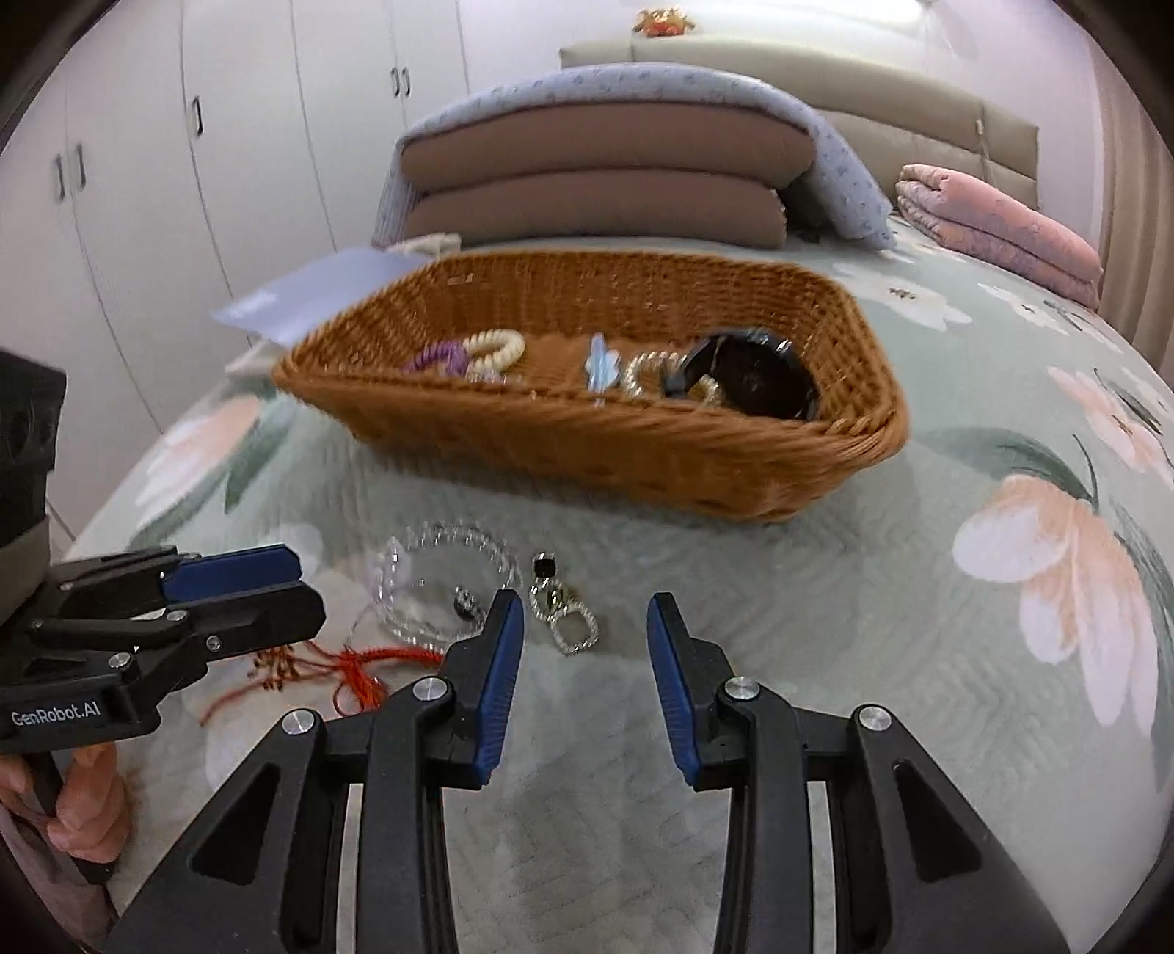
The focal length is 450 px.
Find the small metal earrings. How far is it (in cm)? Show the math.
Location: (562, 610)
Edges: (537, 618), (575, 593)
Apparent size = √((575 - 537)² + (618 - 593)²) = 45 px
Actual size ≈ 1.6 cm
Depth = focal length · actual size / apparent size = 450 · 1.6 / 45 = 16.0 cm
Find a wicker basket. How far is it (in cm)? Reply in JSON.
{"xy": [588, 456], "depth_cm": 16.2}
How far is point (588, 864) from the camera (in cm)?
9.0
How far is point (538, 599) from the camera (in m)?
0.157
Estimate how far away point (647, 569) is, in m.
0.163
